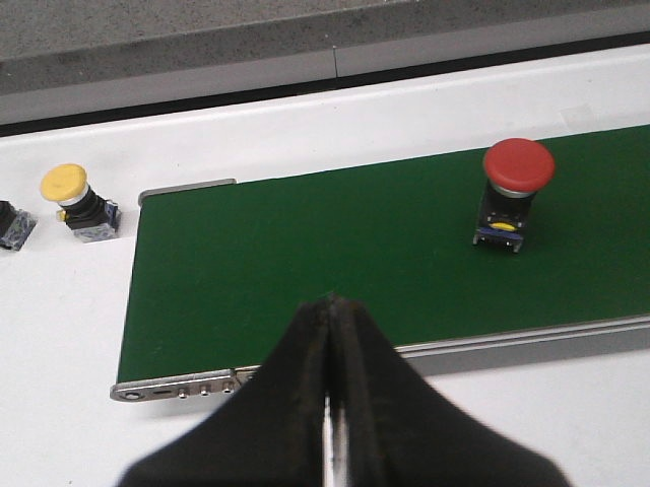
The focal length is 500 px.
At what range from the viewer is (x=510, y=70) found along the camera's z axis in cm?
53.0

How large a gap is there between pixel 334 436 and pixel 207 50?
44.6cm

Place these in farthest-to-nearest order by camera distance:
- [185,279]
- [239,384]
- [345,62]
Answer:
[345,62], [185,279], [239,384]

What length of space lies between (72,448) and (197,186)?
0.212 metres

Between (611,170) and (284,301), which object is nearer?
(284,301)

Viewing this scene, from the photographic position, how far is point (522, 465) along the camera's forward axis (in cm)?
6.1

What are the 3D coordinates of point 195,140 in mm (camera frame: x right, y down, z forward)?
(-136, -84, 521)

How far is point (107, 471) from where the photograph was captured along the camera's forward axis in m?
0.354

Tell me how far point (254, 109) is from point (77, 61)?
17.3 centimetres

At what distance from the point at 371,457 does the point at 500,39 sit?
0.530m

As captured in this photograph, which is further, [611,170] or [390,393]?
[611,170]

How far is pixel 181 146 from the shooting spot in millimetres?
519

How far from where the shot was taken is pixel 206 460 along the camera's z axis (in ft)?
0.201

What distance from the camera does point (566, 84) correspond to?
1.673ft

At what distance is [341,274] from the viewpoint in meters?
0.343

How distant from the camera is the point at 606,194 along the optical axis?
35.4cm

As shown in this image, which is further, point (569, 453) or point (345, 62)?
point (345, 62)

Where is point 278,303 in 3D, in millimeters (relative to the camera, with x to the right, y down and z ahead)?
(-32, 56, 336)

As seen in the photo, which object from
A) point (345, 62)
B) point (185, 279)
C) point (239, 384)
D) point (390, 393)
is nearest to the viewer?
point (390, 393)

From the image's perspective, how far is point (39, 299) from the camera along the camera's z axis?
0.436 meters

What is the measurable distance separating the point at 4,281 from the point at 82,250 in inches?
2.78

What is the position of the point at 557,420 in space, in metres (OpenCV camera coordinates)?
(0.157, 0.136, 0.341)

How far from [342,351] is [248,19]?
1.422 ft
